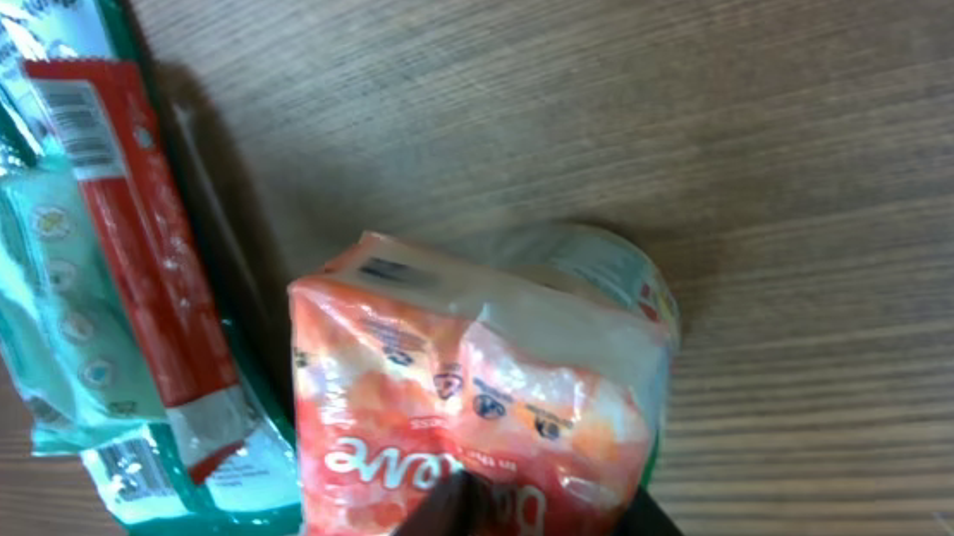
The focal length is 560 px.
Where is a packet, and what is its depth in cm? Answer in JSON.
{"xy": [470, 370], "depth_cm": 8.1}
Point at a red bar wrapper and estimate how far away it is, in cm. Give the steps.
Pixel: (91, 90)
Opposite edges: (77, 61), (235, 451)
Apparent size = √((235 - 77)² + (451 - 61)²) = 421 px
Physical size ≈ 14.7 cm
Depth = focal length × physical size / apparent size = 560 × 14.7 / 421 = 19.6 cm
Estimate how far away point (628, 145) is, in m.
0.16
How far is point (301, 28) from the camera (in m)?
0.18
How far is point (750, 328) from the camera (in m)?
0.17
